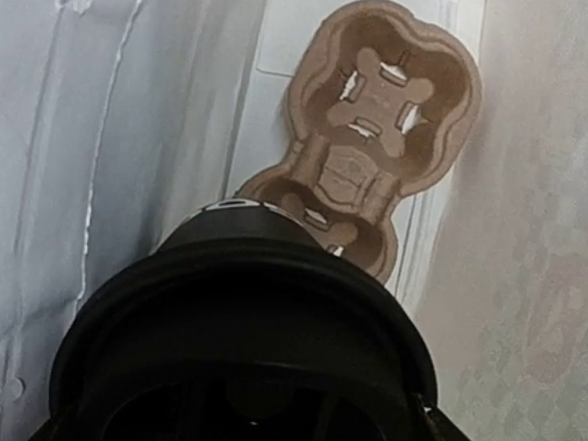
Distance from camera to point (272, 407): does it exceed 0.06 metres?

yes

How much distance lies between point (101, 433) and point (115, 319), point to point (metres)? Round it.

~0.02 metres

Distance of point (105, 327) relative to point (272, 407) (metres)? Round it.

~0.04 metres

